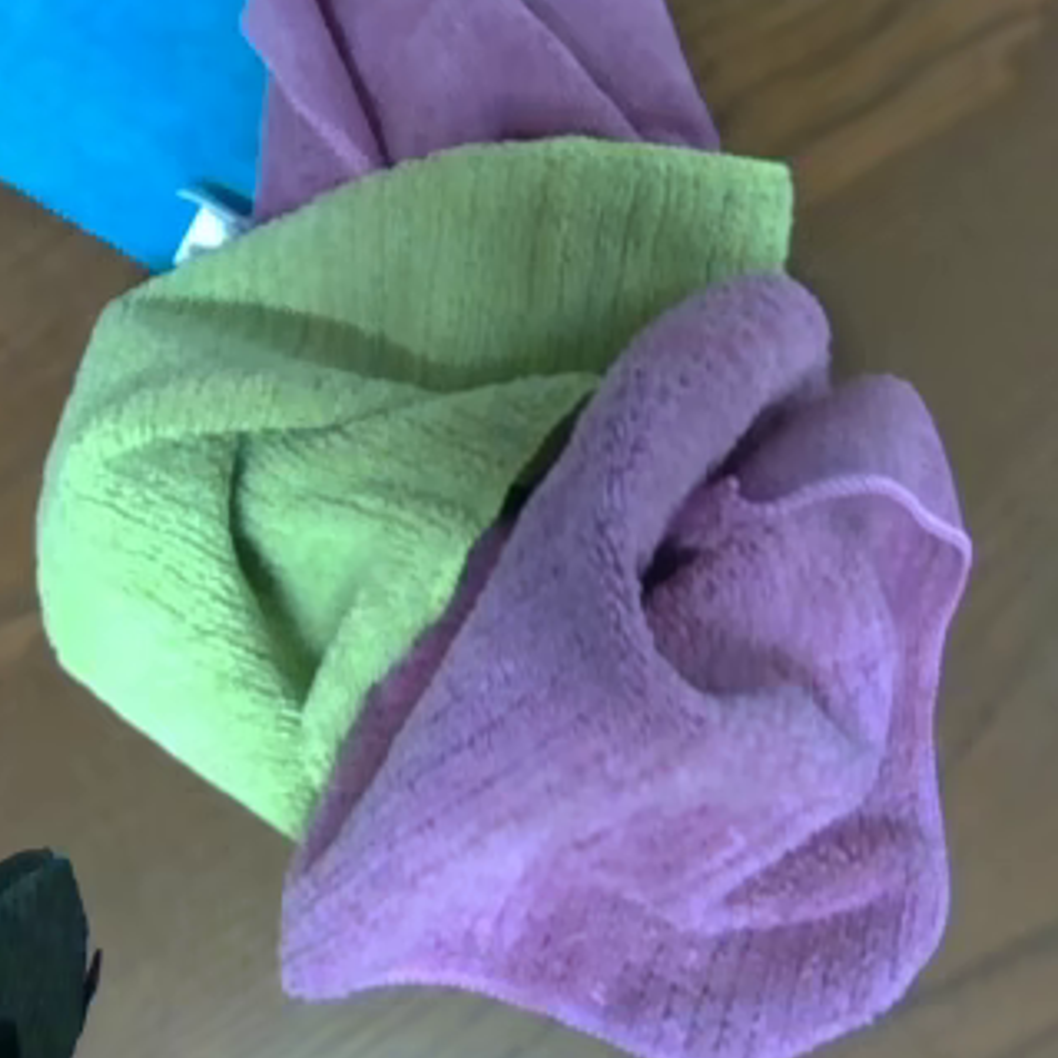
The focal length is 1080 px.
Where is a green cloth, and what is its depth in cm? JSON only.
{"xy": [339, 379], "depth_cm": 25.0}
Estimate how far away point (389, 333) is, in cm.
27.4
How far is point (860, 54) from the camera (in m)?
0.350
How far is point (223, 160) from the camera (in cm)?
31.3
